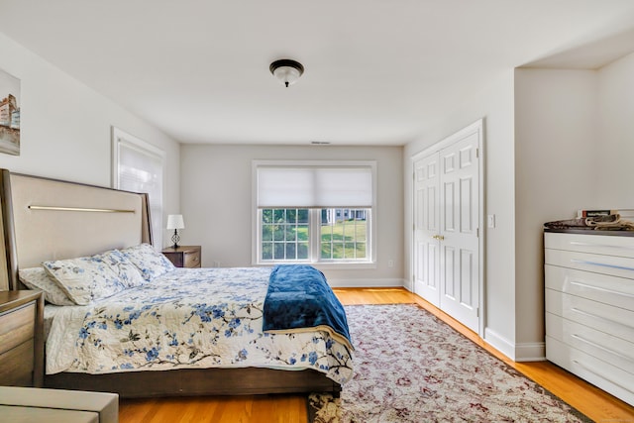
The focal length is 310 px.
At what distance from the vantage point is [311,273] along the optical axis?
2959 mm

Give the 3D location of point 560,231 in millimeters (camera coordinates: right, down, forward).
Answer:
(1912, 156, 2436)

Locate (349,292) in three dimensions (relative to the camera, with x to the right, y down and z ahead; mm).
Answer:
(510, 1287, 4910)

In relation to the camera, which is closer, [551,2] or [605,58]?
[551,2]

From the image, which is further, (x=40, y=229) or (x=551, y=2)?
(x=40, y=229)

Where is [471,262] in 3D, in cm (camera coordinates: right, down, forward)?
(162, 53, 325)

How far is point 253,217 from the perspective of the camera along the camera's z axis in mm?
5145

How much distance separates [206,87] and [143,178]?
5.46 feet

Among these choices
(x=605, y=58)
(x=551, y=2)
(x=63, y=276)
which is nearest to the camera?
(x=551, y=2)

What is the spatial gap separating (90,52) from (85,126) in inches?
32.9

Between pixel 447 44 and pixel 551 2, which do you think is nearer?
pixel 551 2

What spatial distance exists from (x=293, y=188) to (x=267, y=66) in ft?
9.27

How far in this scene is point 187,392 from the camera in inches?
80.6

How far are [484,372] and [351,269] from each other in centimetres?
297

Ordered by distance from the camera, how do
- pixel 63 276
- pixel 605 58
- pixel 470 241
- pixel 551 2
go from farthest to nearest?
pixel 470 241 → pixel 605 58 → pixel 63 276 → pixel 551 2

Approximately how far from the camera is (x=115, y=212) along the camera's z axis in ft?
10.5

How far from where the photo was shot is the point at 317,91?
3016 millimetres

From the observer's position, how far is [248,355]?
2012 millimetres

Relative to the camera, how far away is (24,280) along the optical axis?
2.05m

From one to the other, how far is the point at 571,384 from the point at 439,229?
6.70 ft

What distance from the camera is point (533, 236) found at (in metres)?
2.61

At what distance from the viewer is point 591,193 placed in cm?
261

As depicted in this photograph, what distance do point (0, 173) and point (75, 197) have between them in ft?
2.18
